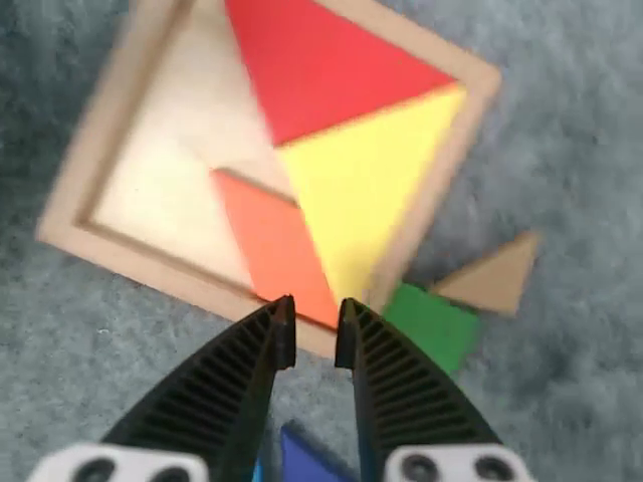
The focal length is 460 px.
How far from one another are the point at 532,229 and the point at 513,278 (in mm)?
20

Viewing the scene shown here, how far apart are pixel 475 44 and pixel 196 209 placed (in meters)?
0.114

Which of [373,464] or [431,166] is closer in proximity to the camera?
[373,464]

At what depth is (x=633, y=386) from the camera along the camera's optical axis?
182 millimetres

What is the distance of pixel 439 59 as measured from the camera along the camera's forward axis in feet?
0.508

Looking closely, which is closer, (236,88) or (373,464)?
(373,464)

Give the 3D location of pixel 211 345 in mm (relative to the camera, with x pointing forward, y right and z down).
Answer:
(102, -23, 25)

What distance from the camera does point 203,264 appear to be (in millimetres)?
161

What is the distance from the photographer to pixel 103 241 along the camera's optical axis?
0.508ft

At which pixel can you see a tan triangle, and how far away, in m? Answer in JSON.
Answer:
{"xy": [492, 281], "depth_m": 0.167}

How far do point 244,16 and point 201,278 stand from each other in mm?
90

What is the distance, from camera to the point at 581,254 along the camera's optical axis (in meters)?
0.174

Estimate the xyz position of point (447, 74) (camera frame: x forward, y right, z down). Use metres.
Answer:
(0.156, 0.045, -0.055)

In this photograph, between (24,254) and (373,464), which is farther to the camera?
(24,254)

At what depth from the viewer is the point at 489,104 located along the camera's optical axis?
0.539 feet

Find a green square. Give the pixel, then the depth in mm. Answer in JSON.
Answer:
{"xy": [432, 326], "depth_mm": 167}

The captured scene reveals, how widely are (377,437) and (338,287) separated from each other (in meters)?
0.084

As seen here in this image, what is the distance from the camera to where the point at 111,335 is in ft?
0.544

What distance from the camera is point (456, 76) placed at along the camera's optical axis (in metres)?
0.156
